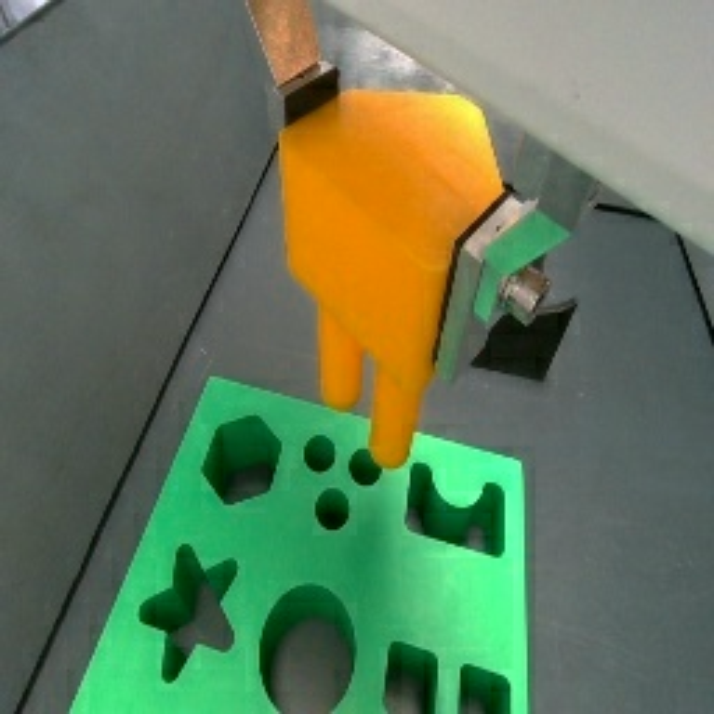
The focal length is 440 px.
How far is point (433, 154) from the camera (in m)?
0.132
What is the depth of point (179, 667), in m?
0.258
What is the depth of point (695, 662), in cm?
28.5
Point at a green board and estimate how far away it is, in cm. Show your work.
Location: (277, 503)
Edge pixels: (140, 546), (522, 546)
Span in the image = 522 − 140 = 382 px
True span ≈ 23.3 cm
Depth = focal length × true span ÷ span in the image = 440 × 23.3 ÷ 382 = 26.8 cm
